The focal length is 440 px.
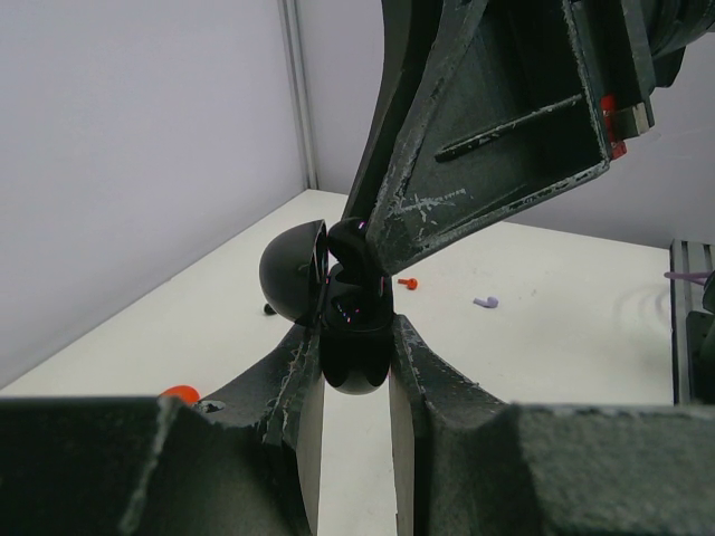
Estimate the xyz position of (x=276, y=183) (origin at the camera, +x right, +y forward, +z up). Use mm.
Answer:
(-174, 934, 189)

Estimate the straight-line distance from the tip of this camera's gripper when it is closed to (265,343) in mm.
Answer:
447

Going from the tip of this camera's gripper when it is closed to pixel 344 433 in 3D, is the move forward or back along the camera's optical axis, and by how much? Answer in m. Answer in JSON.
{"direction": "forward", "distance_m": 0.298}

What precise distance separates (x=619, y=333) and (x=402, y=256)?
21.02 inches

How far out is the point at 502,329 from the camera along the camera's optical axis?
0.563 meters

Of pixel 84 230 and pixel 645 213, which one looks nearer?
pixel 84 230

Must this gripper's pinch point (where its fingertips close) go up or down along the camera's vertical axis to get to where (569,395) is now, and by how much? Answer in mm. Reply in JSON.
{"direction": "down", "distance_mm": 115}

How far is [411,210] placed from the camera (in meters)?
0.120

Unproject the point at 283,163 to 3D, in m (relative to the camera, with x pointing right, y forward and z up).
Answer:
(-0.161, 0.941, 0.234)

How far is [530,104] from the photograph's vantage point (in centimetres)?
13.6

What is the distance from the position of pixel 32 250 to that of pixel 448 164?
61.4 centimetres

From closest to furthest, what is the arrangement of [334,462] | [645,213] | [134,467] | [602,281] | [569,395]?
[134,467], [334,462], [569,395], [602,281], [645,213]

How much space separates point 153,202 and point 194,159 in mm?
107

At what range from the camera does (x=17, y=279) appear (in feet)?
1.783

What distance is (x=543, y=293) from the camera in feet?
2.033

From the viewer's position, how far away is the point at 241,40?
768 mm

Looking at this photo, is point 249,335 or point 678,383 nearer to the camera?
point 678,383

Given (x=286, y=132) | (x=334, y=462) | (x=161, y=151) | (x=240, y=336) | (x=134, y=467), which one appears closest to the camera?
(x=134, y=467)

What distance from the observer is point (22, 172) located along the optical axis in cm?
52.4

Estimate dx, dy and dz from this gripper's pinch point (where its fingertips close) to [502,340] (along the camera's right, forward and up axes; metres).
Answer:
(0.180, 0.398, -0.067)

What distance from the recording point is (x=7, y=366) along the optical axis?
55.6 centimetres

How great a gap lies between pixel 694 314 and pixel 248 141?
30.10 inches

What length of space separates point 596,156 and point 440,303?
49.6cm

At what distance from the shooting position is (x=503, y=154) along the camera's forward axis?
131 millimetres

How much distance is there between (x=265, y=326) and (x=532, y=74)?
20.47 inches

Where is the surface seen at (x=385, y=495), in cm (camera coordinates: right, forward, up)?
(2.5, 39.1, -20.0)

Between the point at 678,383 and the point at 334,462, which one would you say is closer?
the point at 334,462
